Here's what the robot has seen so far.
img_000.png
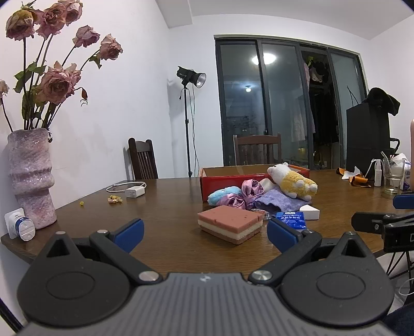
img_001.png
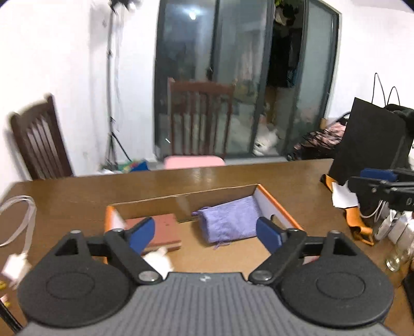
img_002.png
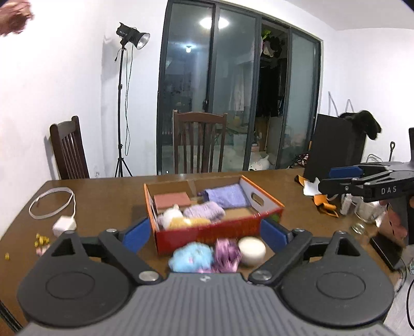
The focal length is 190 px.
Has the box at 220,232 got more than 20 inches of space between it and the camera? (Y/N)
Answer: N
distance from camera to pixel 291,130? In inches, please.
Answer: That's 102.2 inches.
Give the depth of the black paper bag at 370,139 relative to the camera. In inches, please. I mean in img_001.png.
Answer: Maybe 17.5 inches.
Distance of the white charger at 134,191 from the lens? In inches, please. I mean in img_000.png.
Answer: Its depth is about 24.0 inches.
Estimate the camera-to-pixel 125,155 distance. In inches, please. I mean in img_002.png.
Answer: 75.5 inches or so.
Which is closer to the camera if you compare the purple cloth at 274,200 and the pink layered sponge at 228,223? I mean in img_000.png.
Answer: The pink layered sponge.
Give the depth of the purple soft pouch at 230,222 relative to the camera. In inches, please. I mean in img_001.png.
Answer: Roughly 14.7 inches from the viewpoint.
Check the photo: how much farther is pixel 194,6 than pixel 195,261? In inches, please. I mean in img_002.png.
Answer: Pixel 194,6 is farther by 51.5 inches.
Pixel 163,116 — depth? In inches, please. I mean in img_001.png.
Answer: Roughly 74.0 inches.
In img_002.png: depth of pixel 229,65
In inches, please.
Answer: Approximately 80.2 inches.
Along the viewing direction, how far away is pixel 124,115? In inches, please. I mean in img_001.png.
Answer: Roughly 64.0 inches from the viewpoint.
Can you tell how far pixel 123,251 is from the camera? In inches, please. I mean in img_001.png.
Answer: Its depth is about 2.9 inches.
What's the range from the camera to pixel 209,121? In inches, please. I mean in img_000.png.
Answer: Approximately 86.4 inches.
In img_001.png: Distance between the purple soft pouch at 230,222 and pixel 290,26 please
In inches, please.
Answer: Close to 125.7 inches.
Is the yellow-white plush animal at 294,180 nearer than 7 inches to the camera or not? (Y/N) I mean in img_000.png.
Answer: N
